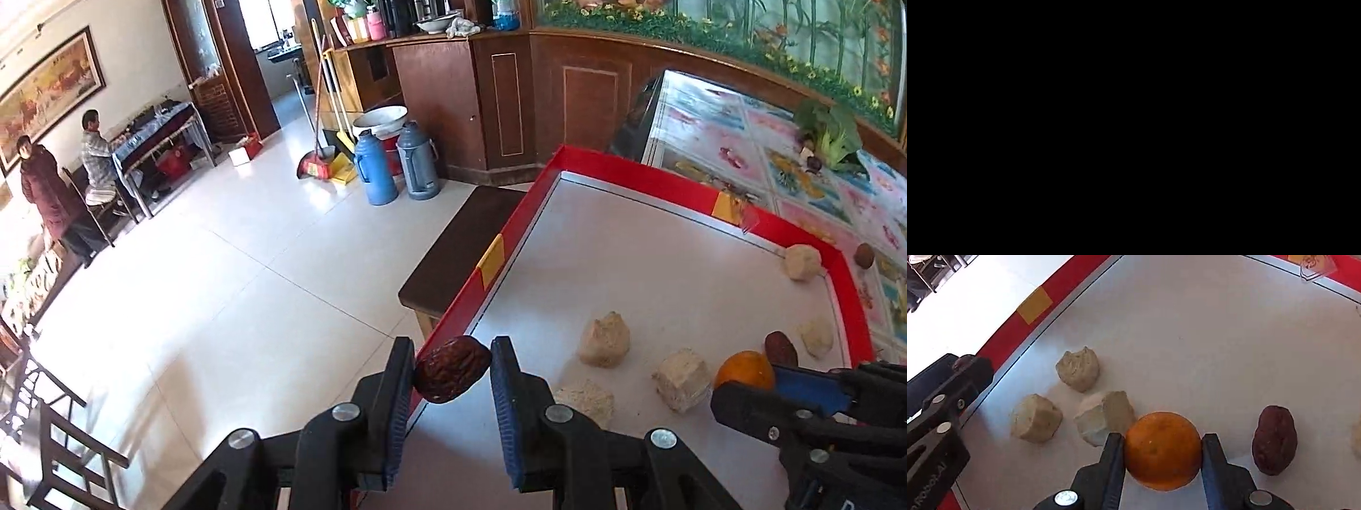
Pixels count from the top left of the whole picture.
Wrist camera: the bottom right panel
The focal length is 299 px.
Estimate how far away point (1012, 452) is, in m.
0.156
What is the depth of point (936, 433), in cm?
9.1
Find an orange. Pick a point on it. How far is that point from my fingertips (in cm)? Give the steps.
Where the fingertips would meet: at (1163, 447), depth ≈ 12.9 cm
Orange: at (1163, 450), depth ≈ 10.8 cm
Forward = object depth - fingertip depth = 10.8 - 12.9 = -2.1 cm
Right of the fingertips ≈ 0.0 cm
Down from the fingertips ≈ -0.5 cm
Distance = √(forward² + right² + down²) = √((-2.1)² + 0.0² + (-0.5)²) = 2.2 cm
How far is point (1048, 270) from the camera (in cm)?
188.1
